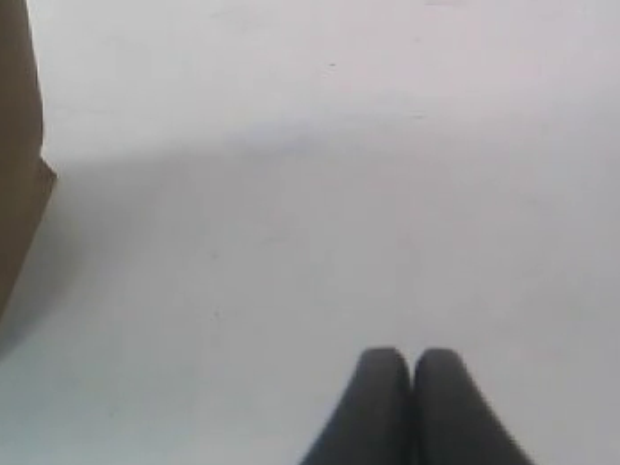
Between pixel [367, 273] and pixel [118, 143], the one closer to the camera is pixel [367, 273].
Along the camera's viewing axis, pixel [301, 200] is 43.2 cm out.
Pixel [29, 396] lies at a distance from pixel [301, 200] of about 15.2 cm.
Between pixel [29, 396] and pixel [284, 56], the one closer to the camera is pixel [29, 396].
